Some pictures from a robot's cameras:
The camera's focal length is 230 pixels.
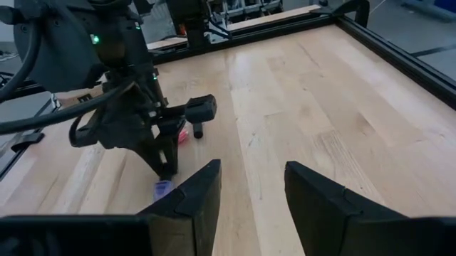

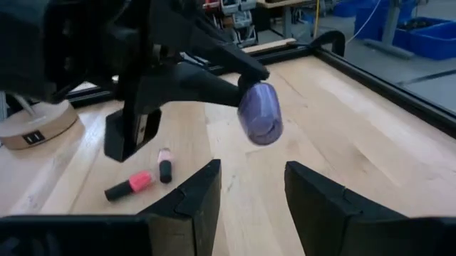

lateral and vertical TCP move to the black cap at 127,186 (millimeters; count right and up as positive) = [-142, -116]
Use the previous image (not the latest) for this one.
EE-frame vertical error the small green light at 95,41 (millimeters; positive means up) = +58
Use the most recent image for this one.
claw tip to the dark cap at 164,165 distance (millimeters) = 230
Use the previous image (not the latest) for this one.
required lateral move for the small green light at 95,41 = left
